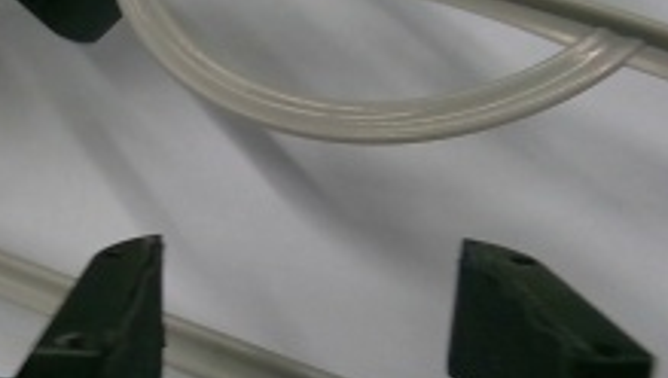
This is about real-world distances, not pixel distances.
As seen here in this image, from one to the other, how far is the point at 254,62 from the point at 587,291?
0.380 ft

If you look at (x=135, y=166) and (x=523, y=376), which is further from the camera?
(x=135, y=166)

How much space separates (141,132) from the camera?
195mm

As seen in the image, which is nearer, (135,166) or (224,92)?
(224,92)

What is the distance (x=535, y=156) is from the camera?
0.191 metres

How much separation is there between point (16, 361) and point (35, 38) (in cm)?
11.6

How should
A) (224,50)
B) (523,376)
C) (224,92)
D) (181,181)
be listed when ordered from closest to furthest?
(523,376) < (224,92) < (181,181) < (224,50)

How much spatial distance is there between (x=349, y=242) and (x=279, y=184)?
26 mm

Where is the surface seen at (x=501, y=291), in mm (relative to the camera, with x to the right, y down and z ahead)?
(21, 13, 88)

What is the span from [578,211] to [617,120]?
0.035 m

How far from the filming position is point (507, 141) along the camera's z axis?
19.4 cm

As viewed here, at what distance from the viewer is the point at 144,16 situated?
15.7cm

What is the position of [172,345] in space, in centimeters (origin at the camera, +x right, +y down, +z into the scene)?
(-3.9, 3.8, 15.5)

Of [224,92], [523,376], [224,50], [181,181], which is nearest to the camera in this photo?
[523,376]

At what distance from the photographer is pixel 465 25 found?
22.1cm

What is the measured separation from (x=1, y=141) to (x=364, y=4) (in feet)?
0.408

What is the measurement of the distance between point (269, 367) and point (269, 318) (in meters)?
0.013

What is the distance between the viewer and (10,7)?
0.227 metres

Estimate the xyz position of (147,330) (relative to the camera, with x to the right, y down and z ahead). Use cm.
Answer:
(-2.4, 1.8, 8.2)

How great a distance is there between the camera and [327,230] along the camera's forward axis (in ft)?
0.578

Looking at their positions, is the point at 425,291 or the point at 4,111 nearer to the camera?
the point at 425,291

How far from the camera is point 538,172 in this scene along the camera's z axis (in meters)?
0.188

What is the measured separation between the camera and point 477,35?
0.218 metres
